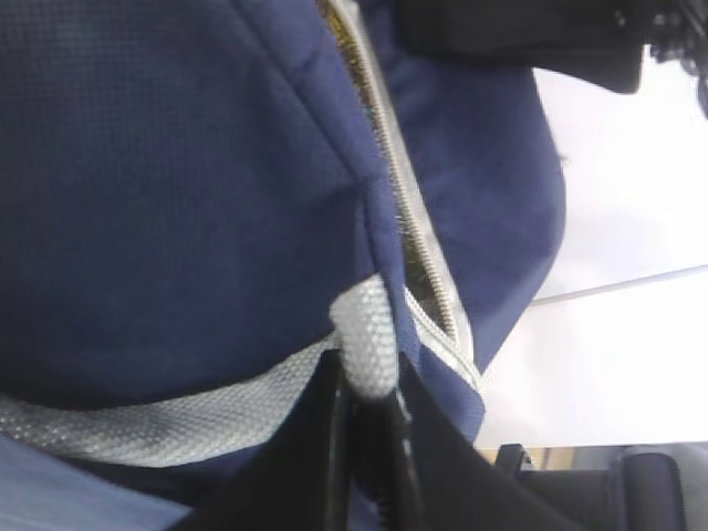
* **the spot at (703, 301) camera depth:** 78.0 centimeters
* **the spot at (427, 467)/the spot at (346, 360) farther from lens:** the spot at (346, 360)
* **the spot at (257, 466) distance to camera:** 7.5 centimeters
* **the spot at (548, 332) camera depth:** 90.9 centimeters
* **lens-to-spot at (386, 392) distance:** 9.6 centimeters
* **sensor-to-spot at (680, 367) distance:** 81.0 centimeters
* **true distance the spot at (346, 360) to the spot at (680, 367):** 87.4 centimeters
